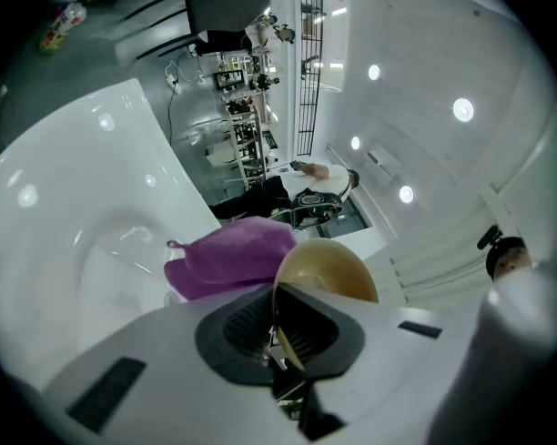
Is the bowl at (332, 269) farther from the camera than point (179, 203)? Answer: No.
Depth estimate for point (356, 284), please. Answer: Around 13.6cm.
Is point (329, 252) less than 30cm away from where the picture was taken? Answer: Yes.
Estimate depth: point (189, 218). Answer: Around 24.7cm.
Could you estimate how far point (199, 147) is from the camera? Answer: Around 125.6cm.
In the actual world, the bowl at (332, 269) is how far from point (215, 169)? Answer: Around 207.4cm.
